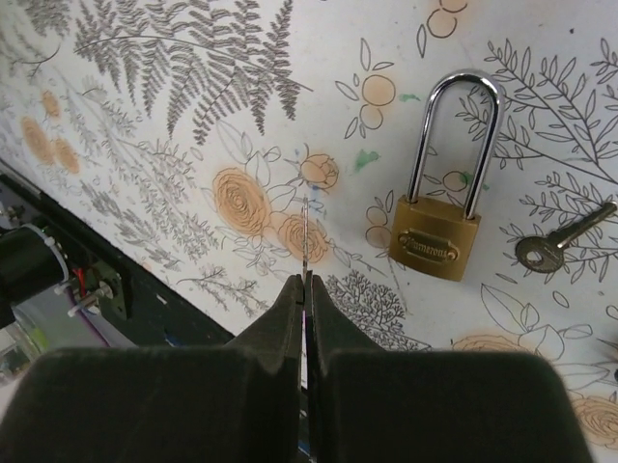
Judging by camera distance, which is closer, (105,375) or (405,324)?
(105,375)

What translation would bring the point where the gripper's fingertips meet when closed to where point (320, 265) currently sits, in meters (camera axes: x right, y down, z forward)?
(0.007, -0.004, 0.045)

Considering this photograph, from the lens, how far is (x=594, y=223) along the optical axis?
11.8cm

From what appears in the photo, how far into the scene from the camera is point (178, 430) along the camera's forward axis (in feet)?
0.10

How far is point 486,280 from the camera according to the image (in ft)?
0.48

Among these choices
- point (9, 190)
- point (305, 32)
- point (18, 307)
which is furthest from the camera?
point (18, 307)

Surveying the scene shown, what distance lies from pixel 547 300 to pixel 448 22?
10.3 cm

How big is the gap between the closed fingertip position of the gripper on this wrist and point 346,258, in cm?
3.9

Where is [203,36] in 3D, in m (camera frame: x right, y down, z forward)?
(-0.047, -0.089, 0.167)

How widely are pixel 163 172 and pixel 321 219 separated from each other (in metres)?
0.11

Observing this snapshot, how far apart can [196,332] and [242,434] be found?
11.53 inches

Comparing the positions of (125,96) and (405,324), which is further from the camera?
(125,96)

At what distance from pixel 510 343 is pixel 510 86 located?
0.10m

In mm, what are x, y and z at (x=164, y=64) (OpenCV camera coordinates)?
(-72, -86, 188)

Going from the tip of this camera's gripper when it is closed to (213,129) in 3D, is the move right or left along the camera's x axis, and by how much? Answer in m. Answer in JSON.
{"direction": "left", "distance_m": 0.047}

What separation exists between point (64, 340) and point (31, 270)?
28.4 cm

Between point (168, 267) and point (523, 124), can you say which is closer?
point (523, 124)

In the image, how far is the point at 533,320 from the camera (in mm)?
145

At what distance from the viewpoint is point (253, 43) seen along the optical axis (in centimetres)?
15.5

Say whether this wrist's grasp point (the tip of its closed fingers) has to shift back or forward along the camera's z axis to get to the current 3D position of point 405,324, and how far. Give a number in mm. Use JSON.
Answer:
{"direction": "forward", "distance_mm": 32}

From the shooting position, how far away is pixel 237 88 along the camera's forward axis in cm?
17.0

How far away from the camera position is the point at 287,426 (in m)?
0.06

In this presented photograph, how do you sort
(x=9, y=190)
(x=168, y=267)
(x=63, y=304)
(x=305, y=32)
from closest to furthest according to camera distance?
1. (x=305, y=32)
2. (x=168, y=267)
3. (x=9, y=190)
4. (x=63, y=304)

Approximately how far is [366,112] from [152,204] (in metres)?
0.17

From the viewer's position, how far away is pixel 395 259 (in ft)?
0.50

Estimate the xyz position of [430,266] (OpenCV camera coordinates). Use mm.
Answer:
(46, 12, 144)

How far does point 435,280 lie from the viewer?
0.16 m
